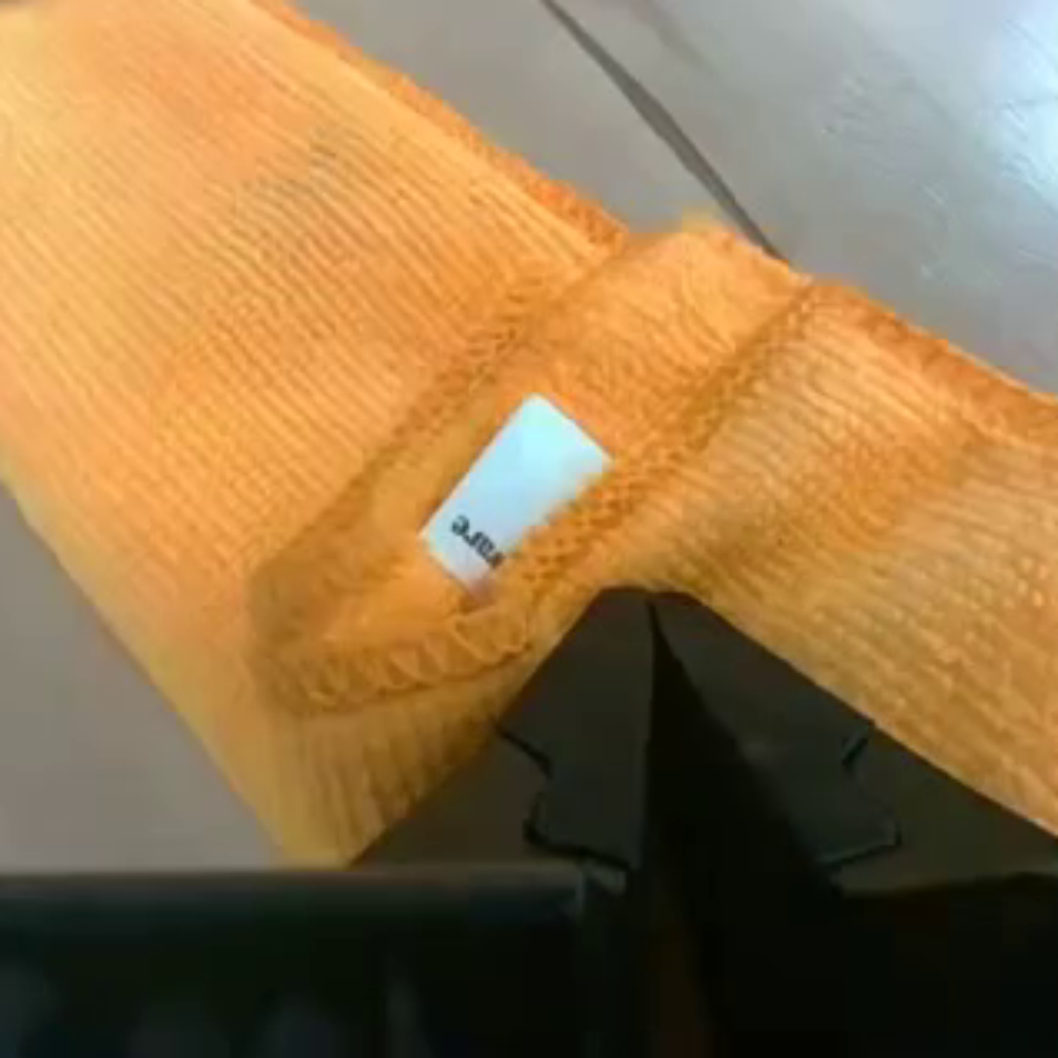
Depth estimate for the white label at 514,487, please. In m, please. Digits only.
0.119
